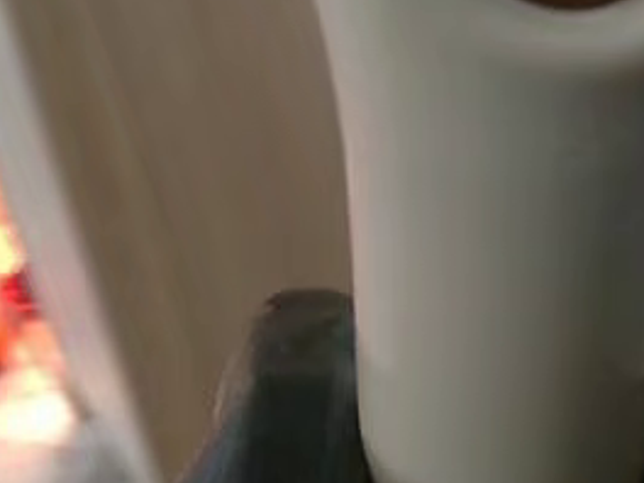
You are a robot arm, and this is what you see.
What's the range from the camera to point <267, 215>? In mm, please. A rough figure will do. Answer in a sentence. The distance between the lens and point <267, 215> is 910 millimetres.
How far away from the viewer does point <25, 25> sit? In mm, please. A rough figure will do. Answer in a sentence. The camera's distance to point <25, 25> comes out to 779 millimetres.
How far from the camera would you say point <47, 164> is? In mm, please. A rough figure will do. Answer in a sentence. Relative to the camera, point <47, 164> sits at a depth of 851 millimetres.
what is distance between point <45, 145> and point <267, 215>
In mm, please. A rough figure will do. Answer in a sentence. The segment joining point <45, 145> and point <267, 215> has a length of 200 millimetres.
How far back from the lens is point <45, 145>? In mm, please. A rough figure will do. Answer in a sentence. From the lens, point <45, 145> is about 822 millimetres away.
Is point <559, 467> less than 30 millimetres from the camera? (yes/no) no
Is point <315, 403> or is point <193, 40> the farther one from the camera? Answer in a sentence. Of point <315, 403> and point <193, 40>, the more distant from the viewpoint is point <193, 40>.
